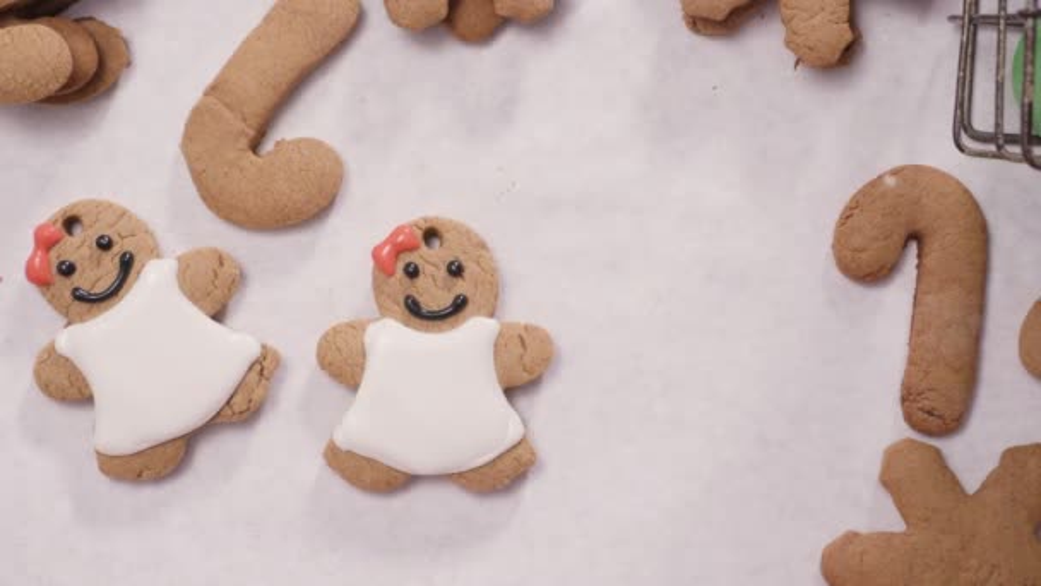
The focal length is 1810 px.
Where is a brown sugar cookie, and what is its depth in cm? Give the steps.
Pixel: (142, 338)
Endpoints: (67, 208), (194, 430)
Size in the image = √((194 - 67)² + (430 - 208)²) = 256 px
True size ≈ 9.1 cm
Distance = focal length · true size / size in the image = 1810 · 9.1 / 256 = 64.3 cm
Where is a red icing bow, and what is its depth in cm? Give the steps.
Pixel: (41, 254)
Endpoints: (36, 283), (48, 225)
Size in the image = √((48 - 36)² + (283 - 225)²) = 59 px
True size ≈ 2.1 cm
Distance = focal length · true size / size in the image = 1810 · 2.1 / 59 = 64.4 cm
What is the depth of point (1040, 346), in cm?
62.4
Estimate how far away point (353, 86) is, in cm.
65.9
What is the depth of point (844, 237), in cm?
63.1
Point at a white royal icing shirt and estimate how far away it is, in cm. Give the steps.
Pixel: (154, 364)
Endpoints: (95, 448), (204, 314)
Size in the image = √((204 - 95)² + (448 - 314)²) = 173 px
True size ≈ 6.1 cm
Distance = focal length · true size / size in the image = 1810 · 6.1 / 173 = 63.8 cm
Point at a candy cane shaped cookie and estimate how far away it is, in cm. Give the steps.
Pixel: (935, 290)
Endpoints: (901, 167), (952, 430)
Size in the image = √((952 - 901)² + (430 - 167)²) = 268 px
True size ≈ 9.3 cm
Distance = focal length · true size / size in the image = 1810 · 9.3 / 268 = 62.8 cm
